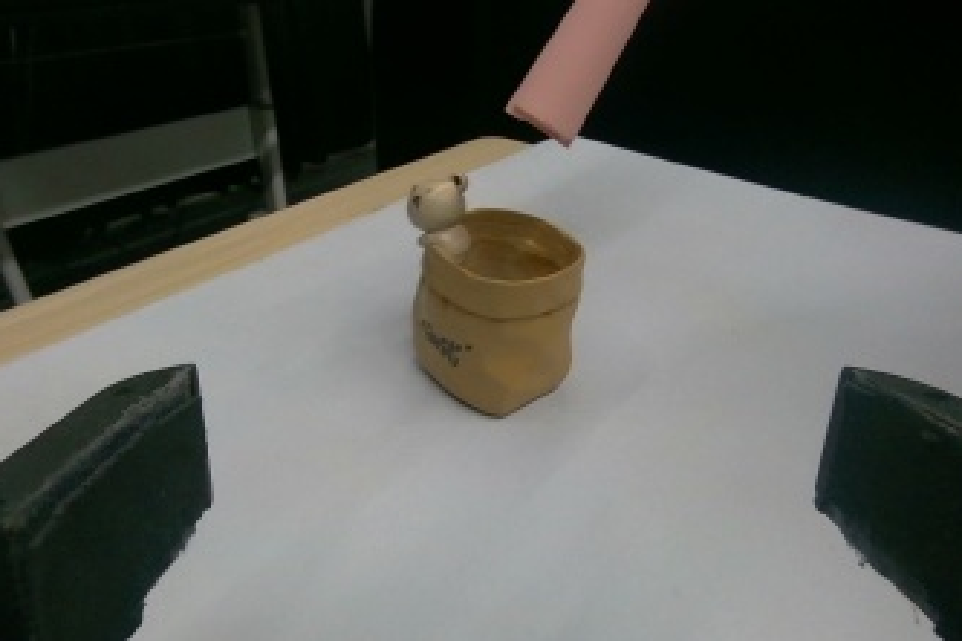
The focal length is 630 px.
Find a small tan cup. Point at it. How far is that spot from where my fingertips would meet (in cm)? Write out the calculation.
Where the fingertips would meet: pixel (509, 387), depth: about 11.4 cm
Small tan cup: pixel (495, 301), depth: about 27.1 cm
Forward = object depth - fingertip depth = 27.1 - 11.4 = 15.7 cm
Right of the fingertips: about 0.7 cm
Down from the fingertips: about -2.7 cm
Straight-line distance = sqrt(forward^2 + right^2 + down^2) = sqrt(15.7^2 + 0.7^2 + (-2.7)^2) = 15.9 cm
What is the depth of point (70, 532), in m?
0.06
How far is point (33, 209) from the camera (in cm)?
151.7
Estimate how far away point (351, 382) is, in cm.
33.0
